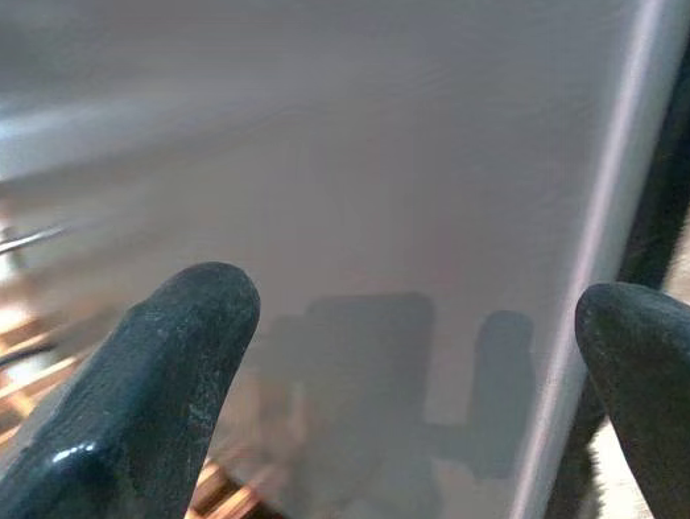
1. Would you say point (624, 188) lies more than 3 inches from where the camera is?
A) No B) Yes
B
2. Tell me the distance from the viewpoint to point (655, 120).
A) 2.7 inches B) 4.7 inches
B
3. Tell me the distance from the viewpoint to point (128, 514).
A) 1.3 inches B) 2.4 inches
B
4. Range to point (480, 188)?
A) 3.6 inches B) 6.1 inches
B
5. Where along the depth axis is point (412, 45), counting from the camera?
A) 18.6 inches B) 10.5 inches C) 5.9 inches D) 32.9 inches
C
